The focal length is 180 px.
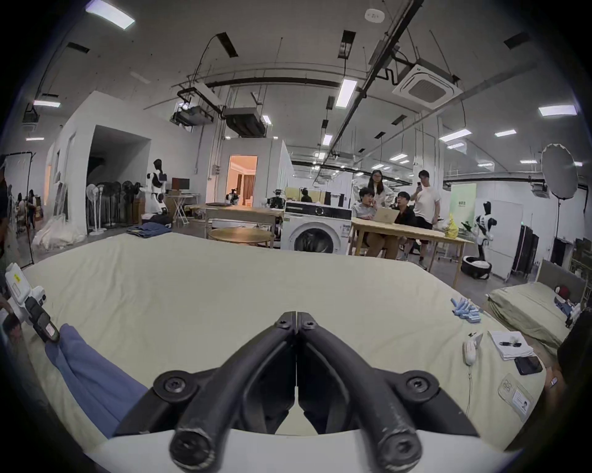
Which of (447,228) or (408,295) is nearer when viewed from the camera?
(408,295)

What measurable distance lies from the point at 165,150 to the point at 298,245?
5.309 m

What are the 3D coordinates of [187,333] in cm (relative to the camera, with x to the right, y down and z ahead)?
(-23.1, 20.6, 29.0)

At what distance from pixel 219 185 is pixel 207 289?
658.5cm

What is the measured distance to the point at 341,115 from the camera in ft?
21.752

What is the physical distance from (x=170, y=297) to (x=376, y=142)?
10259 millimetres

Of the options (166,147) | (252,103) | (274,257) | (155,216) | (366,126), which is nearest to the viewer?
(274,257)

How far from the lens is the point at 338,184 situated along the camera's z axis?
7758mm

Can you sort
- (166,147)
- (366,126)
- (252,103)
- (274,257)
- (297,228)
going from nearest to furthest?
1. (274,257)
2. (297,228)
3. (166,147)
4. (252,103)
5. (366,126)

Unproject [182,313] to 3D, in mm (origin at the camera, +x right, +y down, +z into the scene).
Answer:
(-279, 188, 347)

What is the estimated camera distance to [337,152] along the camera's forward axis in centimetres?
790.2

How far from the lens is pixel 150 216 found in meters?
2.855

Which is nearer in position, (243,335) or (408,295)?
(243,335)

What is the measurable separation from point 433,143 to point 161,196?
8.800m

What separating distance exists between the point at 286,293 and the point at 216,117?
272.56 inches

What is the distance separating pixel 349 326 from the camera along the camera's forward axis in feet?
1.301

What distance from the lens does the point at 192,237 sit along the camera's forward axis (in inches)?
40.93

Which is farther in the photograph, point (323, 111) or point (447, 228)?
point (323, 111)

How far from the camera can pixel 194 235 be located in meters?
3.300

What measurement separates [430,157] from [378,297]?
7152 millimetres

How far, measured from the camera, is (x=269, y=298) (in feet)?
1.629

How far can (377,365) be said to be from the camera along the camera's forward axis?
266 mm

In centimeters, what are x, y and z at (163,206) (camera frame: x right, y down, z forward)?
(-288.7, -65.2, 308.2)
